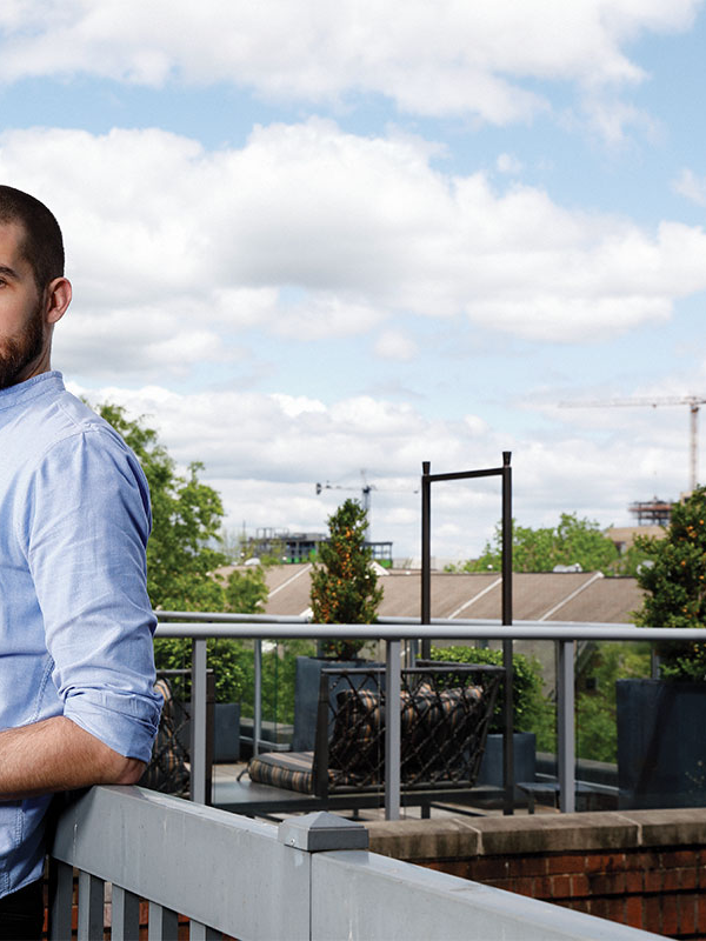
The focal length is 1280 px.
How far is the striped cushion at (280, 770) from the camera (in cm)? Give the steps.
Edge pixels: (247, 772), (313, 772)
Actual size: about 36.2 cm
Apparent size = 313 - 247 = 66 px
Depth = focal length * actual size / apparent size = 1280 * 36.2 / 66 = 702.1 cm
